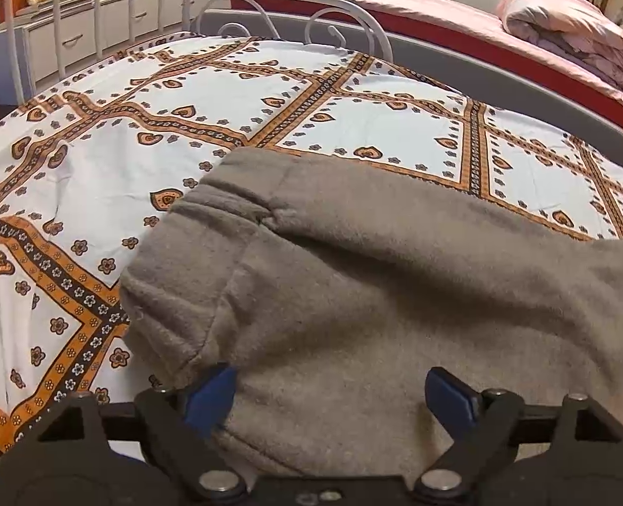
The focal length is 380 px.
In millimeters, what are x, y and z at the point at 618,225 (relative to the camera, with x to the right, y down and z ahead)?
(342, -39, 316)

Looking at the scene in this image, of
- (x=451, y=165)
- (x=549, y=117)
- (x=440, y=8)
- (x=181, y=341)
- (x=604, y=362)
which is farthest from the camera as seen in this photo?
(x=440, y=8)

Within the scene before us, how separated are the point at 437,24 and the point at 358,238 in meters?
1.045

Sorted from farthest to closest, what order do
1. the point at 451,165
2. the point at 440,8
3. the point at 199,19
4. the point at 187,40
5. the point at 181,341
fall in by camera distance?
the point at 440,8, the point at 199,19, the point at 187,40, the point at 451,165, the point at 181,341

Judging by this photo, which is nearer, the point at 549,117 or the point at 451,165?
the point at 451,165

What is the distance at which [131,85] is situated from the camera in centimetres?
40.3

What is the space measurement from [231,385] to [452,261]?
0.123 m

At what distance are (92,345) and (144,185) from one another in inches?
5.20

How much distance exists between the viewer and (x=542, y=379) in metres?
0.166

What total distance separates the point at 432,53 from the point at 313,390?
1054 mm

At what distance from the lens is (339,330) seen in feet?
0.539

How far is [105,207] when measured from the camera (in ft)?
0.782

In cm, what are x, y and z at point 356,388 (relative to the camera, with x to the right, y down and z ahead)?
(1.9, 5.8, 15.3)

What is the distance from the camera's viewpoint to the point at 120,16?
1.516 m

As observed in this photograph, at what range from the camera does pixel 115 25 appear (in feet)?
4.961

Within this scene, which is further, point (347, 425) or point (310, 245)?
point (310, 245)

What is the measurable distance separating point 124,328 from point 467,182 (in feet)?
0.944

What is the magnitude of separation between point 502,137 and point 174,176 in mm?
379

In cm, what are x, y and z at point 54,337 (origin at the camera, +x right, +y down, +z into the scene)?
(-14.4, 4.4, 16.9)

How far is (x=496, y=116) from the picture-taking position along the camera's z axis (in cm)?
46.4

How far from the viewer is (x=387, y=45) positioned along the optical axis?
0.561m

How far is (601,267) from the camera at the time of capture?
0.221m

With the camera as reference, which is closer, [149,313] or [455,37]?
[149,313]
